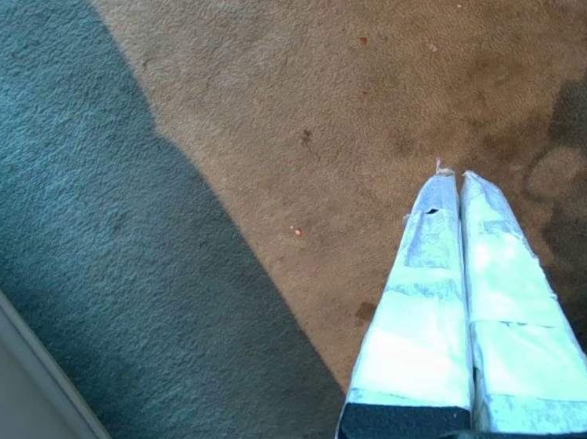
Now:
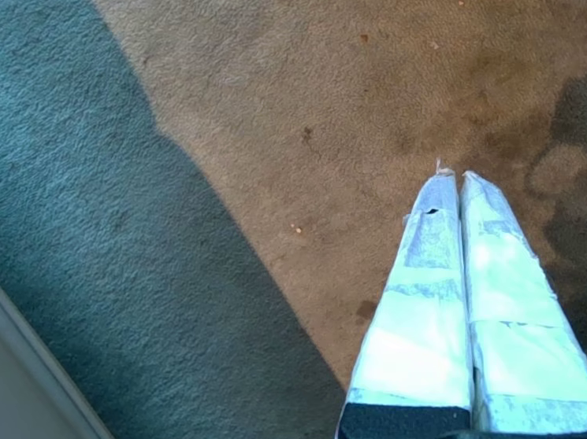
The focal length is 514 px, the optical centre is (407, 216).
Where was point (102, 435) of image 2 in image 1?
[102, 437]
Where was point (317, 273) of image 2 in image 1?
[317, 275]
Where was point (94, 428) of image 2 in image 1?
[94, 430]
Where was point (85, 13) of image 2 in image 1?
[85, 16]
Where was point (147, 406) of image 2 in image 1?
[146, 408]
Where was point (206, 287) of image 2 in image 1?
[206, 289]
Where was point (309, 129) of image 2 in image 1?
[308, 131]
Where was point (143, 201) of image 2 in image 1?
[142, 203]
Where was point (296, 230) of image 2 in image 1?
[295, 231]
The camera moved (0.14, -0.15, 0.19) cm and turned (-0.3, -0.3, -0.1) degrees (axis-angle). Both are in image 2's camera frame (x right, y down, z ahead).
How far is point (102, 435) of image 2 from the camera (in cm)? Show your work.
Same point in image 1: (102, 437)
Lens distortion: small
Corrected for the turn = (102, 437) rotated by (0.3, 0.3, 0.1) degrees = (106, 433)
Disparity in x = 106 − 102 = 4 px, too small to triangulate
Depth by eye ≈ 42.9 cm
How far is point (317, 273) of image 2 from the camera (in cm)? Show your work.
Same point in image 1: (317, 275)
Lens distortion: small
Corrected for the turn = (317, 275) rotated by (0.3, 0.3, 0.1) degrees = (320, 272)
Disparity in x = 320 − 317 = 3 px, too small to triangulate
Depth by eye ≈ 53.6 cm
